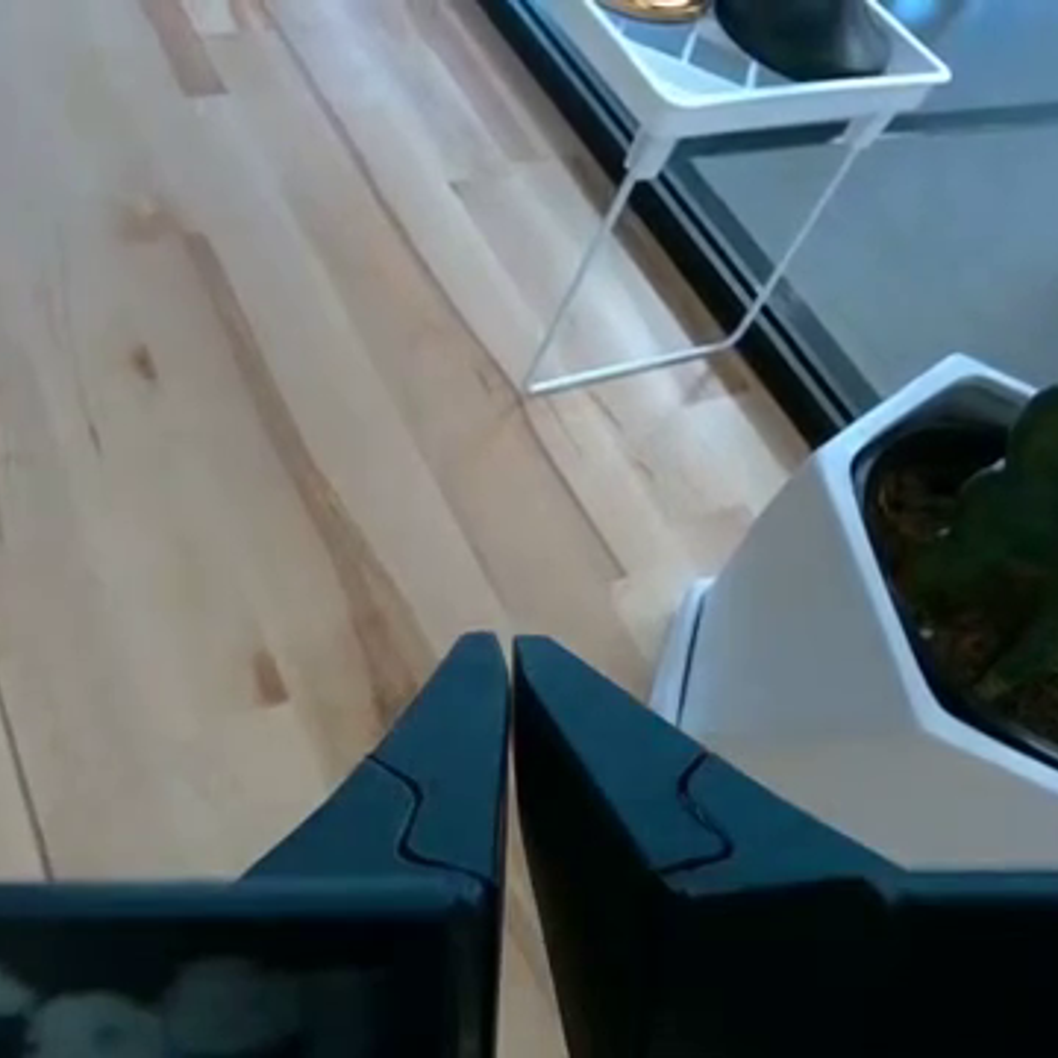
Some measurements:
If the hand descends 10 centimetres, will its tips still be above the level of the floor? Yep.
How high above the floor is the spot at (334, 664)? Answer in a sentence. It's 0.0 centimetres up.
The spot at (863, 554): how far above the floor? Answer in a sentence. Its height is 13.7 centimetres.
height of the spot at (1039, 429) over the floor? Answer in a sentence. It's 17.2 centimetres up.
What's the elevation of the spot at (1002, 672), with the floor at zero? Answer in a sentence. It's 12.7 centimetres up.
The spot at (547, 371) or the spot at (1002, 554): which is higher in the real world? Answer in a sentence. The spot at (1002, 554) is higher.
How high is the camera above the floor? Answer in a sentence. It's 30.9 centimetres up.
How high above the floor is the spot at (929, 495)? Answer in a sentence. It's 13.2 centimetres up.
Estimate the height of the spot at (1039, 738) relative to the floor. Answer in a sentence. Its height is 12.6 centimetres.
